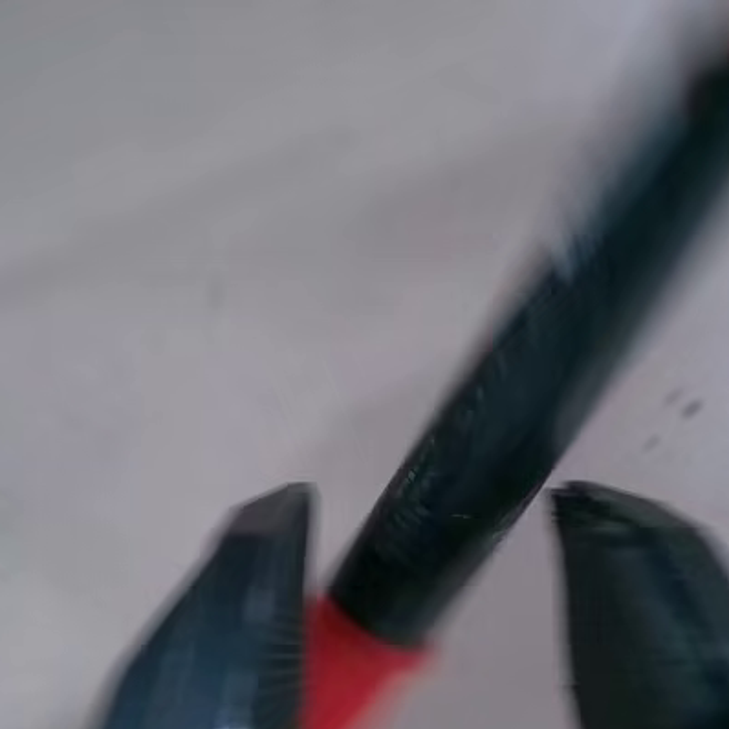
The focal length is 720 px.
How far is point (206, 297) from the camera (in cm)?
15.1
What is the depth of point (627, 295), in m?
0.091
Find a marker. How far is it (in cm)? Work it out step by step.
Position in the image: (524, 422)
Edges: (474, 364), (578, 433)
Apparent size = √((578 − 474)² + (433 − 364)²) = 125 px
Physical size ≈ 1.7 cm
Depth = focal length × physical size ÷ apparent size = 720 × 1.7 ÷ 125 = 9.8 cm
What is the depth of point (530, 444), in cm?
9.4
